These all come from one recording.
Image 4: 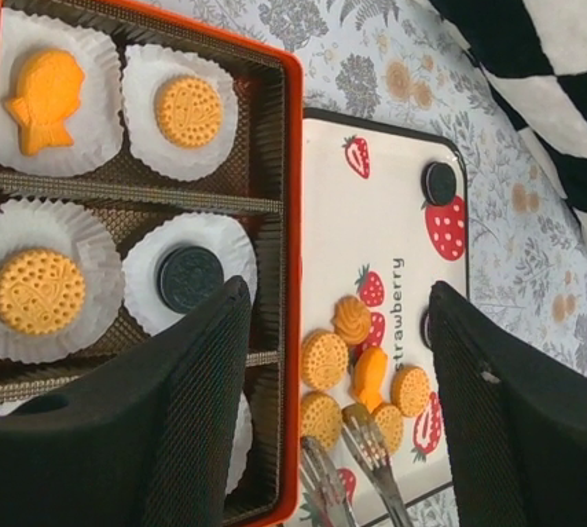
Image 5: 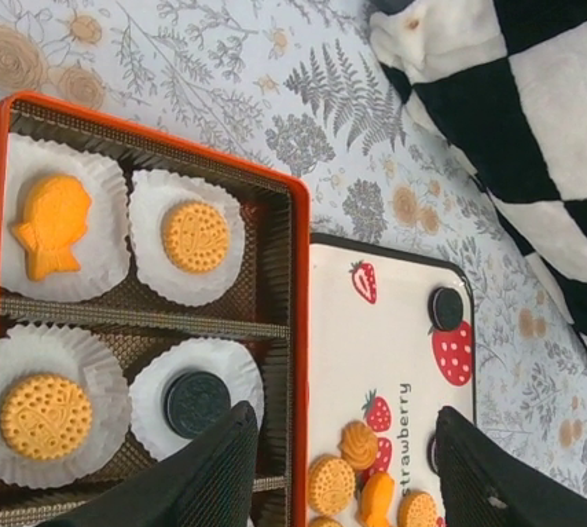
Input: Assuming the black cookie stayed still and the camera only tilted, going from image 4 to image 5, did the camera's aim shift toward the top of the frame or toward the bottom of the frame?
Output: toward the top of the frame
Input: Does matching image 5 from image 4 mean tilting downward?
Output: no
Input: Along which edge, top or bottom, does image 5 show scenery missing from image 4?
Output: top
